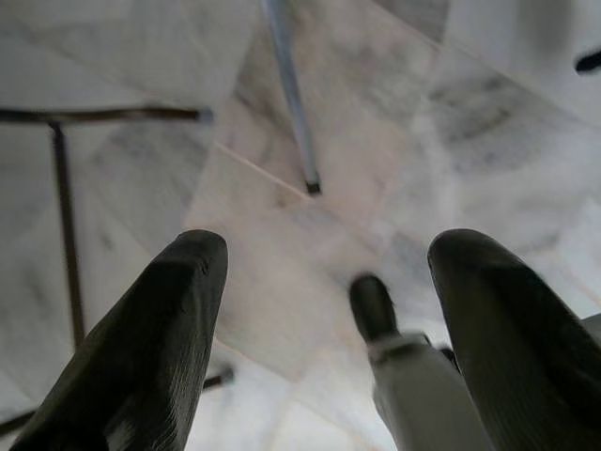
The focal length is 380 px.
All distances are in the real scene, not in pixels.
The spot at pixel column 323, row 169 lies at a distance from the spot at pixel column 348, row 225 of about 4 inches.
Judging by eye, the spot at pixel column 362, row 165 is 26 inches from the camera.
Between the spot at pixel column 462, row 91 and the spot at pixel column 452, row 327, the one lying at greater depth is the spot at pixel column 462, row 91.
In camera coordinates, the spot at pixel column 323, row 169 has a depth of 26 inches.
